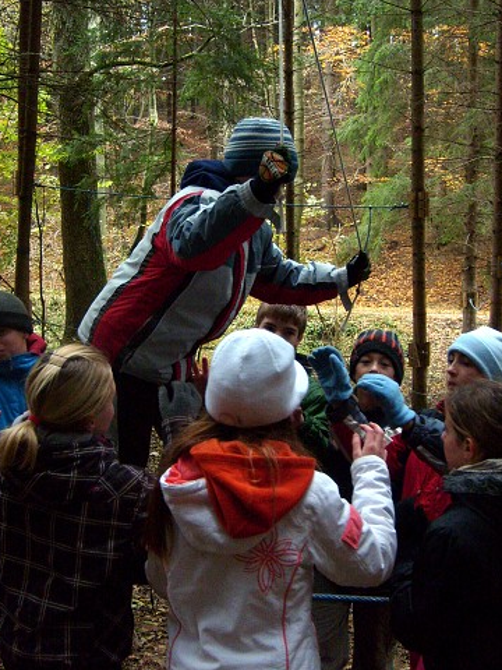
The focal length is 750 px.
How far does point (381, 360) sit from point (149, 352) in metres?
0.94

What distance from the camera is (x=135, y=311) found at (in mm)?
2921

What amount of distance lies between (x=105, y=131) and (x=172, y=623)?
7053 millimetres

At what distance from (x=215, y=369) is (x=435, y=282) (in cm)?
2247

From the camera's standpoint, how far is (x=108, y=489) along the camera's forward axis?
6.95 feet

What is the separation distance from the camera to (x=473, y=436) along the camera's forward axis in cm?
209

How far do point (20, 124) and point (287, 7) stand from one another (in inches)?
134

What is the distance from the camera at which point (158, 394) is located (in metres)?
3.12

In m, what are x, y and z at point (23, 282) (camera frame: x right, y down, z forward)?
(-1.89, -0.43, 6.16)

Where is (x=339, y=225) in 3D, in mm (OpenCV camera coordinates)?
(3085, -3821, 26258)

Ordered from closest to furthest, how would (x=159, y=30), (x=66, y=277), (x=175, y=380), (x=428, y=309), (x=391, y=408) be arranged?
(x=391, y=408) → (x=175, y=380) → (x=159, y=30) → (x=66, y=277) → (x=428, y=309)

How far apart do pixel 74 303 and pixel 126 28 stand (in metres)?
3.67

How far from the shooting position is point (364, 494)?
6.85 ft

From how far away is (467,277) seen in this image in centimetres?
1490

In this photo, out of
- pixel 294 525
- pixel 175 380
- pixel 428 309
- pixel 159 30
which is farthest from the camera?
pixel 428 309

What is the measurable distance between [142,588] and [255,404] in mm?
3348

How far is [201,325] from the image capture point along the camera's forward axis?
3007 millimetres

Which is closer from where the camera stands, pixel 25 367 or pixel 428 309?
pixel 25 367

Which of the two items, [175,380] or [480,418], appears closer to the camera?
[480,418]

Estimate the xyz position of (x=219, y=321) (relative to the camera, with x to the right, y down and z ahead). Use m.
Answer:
(-0.13, -0.05, 3.07)

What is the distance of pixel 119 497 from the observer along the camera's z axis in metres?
2.13

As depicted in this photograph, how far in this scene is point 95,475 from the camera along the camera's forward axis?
211 centimetres
